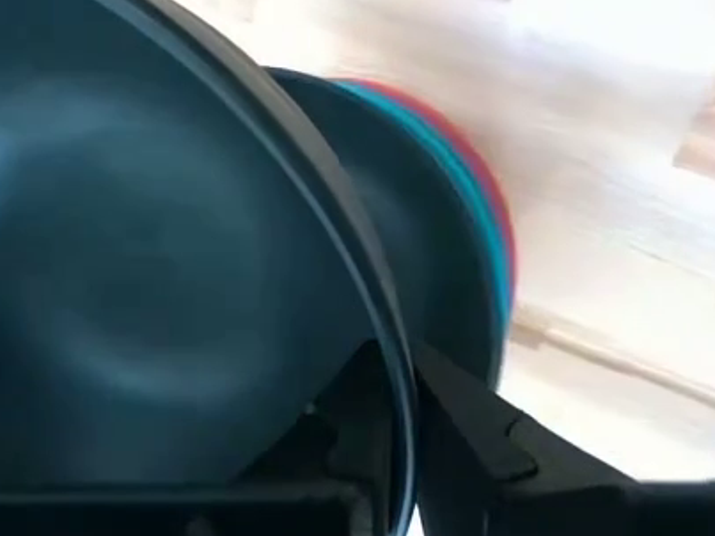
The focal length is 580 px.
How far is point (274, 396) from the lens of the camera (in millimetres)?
137

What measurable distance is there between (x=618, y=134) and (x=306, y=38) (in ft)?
0.522

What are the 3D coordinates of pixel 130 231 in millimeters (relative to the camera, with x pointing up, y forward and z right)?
(9, 135, -54)

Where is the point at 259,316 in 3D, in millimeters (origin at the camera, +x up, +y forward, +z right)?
(-11, 135, -23)

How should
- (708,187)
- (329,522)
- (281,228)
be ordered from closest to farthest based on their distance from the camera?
(329,522) → (281,228) → (708,187)

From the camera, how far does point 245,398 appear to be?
14.0 cm

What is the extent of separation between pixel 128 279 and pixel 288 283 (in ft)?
0.137

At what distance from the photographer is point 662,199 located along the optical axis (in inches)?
10.39

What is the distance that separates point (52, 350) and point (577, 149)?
232mm

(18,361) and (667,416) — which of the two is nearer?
(18,361)

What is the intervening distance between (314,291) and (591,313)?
209mm

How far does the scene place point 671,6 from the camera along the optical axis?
0.788 feet

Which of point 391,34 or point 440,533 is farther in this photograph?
point 391,34

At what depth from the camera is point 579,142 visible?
0.268m

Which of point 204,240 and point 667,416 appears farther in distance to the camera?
point 667,416

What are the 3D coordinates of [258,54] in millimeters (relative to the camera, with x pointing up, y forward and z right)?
(114, 304, -53)

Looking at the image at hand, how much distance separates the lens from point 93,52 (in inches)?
4.34

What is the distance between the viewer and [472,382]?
85 millimetres

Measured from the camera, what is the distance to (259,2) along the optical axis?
296 mm

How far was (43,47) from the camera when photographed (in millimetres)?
111

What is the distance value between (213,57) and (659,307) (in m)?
0.267

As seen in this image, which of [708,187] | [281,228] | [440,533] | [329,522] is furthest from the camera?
[708,187]
